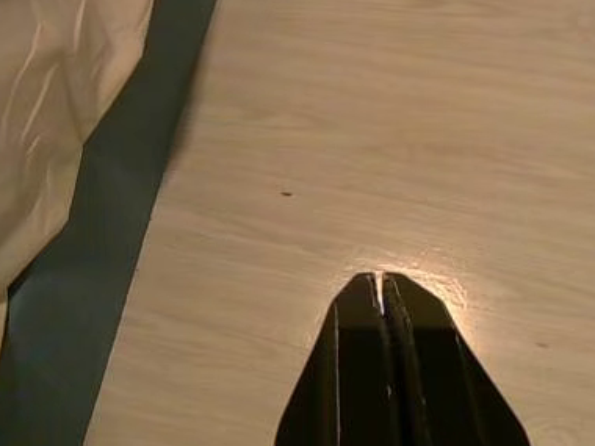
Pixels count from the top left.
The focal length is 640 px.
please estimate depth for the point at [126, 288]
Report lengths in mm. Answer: Close to 742mm.
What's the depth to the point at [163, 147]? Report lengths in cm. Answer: 77.5cm.
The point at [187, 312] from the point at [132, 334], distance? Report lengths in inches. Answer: roughly 2.6in
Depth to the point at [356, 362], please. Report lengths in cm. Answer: I'd say 8.0cm.
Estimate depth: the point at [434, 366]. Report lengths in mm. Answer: 78mm from the camera.
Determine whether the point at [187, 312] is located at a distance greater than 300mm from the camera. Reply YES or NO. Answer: YES.
